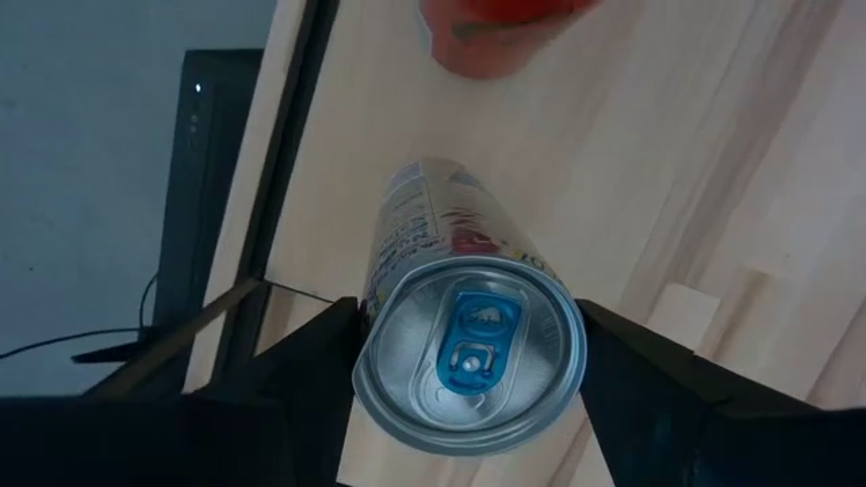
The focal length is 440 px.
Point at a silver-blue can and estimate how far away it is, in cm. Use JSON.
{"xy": [467, 376], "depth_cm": 9.6}
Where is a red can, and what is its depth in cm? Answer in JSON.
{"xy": [489, 33], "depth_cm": 13.4}
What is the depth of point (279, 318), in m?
0.30
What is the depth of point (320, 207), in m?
0.23
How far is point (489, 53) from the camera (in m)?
0.16
